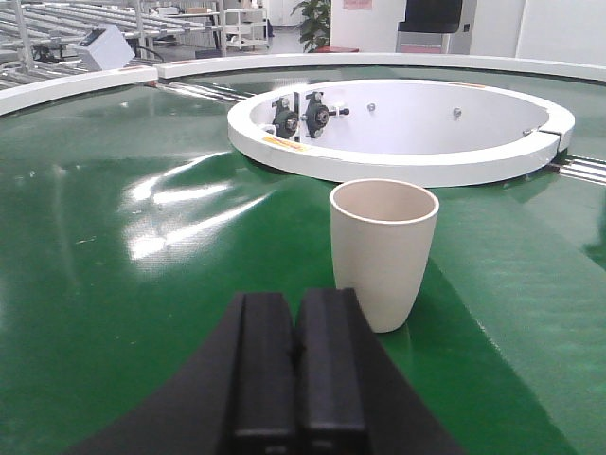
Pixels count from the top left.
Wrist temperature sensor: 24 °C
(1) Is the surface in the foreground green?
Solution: Yes, it is green.
(2) I'd like the distance from the camera to the cream cup @ (384, 251).
Solution: Looks like 31 cm.
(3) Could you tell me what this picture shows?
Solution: A pale cup stands on a shiny green surface in front of a large white round-edged object with two dark knob-like parts, with dark gripper fingers at the bottom of the view.
(4) Are the camera and the point at (370, 276) more than 20 cm apart?
Solution: Yes.
(5) how much further back is the point at (192, 99) compared to the point at (54, 272)
Solution: 68 cm farther.
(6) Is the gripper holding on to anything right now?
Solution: No, the gripper doesn't appear to be holding anything.
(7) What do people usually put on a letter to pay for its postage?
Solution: A stamp
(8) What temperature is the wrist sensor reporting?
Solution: The wrist sensor is reporting 24 °C.
(9) Need the farther of the point at (489, 296) and the point at (391, 280) from the camera.
Solution: The point at (489, 296) is farther.
